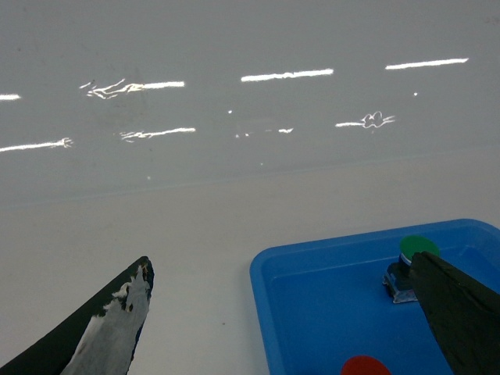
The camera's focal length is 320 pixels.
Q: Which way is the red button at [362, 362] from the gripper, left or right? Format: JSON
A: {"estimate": "right"}
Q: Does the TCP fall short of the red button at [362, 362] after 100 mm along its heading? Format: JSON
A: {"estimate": false}
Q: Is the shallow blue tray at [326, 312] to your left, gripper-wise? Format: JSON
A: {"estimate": false}
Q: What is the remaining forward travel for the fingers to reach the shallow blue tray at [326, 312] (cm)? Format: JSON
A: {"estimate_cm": 15.5}
